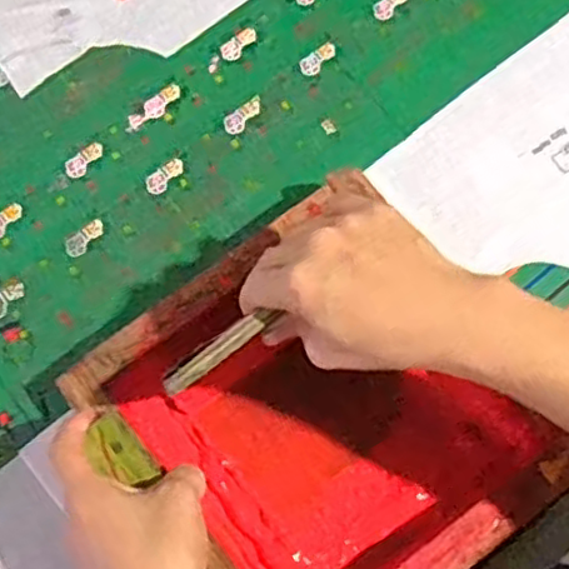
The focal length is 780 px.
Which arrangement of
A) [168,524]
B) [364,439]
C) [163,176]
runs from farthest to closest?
[163,176] → [364,439] → [168,524]

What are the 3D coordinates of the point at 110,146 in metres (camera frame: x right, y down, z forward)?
(-0.133, -0.104, 0.607)

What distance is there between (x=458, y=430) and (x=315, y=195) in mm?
190

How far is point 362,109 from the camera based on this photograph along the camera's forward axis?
0.62 m

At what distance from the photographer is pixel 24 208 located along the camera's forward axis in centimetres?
59.2

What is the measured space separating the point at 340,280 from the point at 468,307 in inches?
2.62

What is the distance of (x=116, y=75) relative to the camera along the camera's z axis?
0.62m

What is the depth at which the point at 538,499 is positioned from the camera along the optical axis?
18.89 inches

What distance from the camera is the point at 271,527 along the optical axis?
0.52m

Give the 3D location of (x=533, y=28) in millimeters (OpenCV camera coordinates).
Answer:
(194, -198, 639)

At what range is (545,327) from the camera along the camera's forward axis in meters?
0.40

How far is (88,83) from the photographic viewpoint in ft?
2.04

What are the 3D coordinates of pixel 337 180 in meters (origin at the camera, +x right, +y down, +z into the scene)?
(0.036, -0.071, 0.553)

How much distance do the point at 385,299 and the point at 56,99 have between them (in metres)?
0.35

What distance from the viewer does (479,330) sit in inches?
15.78

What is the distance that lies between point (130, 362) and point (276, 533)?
0.497ft

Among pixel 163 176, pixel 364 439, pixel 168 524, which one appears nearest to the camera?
pixel 168 524

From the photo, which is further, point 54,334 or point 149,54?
point 149,54

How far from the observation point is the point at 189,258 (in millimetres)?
578

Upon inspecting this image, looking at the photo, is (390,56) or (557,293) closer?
(557,293)

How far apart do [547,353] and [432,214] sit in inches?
8.41

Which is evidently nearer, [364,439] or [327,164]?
[364,439]

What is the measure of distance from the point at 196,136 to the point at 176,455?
244 millimetres
